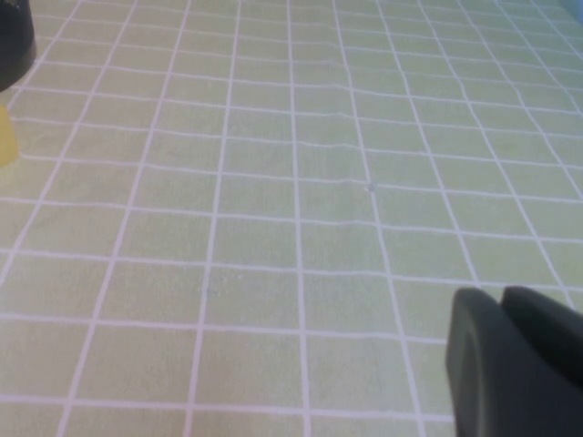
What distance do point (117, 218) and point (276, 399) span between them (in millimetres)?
144

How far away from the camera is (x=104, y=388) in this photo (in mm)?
238

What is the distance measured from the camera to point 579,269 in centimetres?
32.4

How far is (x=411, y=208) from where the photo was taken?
0.347 metres

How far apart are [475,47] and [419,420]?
399 millimetres

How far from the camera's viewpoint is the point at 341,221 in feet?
1.088

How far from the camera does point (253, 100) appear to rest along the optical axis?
422mm

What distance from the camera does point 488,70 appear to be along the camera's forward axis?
1.622 ft

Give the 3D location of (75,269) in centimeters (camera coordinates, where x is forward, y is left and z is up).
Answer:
(28.6, 11.0, -2.0)

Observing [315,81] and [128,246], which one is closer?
[128,246]

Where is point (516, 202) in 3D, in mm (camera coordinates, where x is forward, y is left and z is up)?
(363, -148, 18)

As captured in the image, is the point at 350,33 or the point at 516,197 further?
the point at 350,33

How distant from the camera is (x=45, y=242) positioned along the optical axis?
0.300m

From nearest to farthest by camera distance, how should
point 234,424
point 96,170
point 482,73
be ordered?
point 234,424 < point 96,170 < point 482,73

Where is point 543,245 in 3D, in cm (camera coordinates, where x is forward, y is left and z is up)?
(33.6, -15.3, -0.9)

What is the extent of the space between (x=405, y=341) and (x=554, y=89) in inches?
12.72

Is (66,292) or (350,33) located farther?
(350,33)

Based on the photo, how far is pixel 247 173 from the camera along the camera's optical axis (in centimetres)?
35.8

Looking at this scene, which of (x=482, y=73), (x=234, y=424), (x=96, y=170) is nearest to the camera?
(x=234, y=424)

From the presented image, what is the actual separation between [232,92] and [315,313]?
21.9cm

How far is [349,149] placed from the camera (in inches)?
15.32

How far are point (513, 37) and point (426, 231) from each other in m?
0.320

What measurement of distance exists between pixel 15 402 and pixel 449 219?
0.829 feet
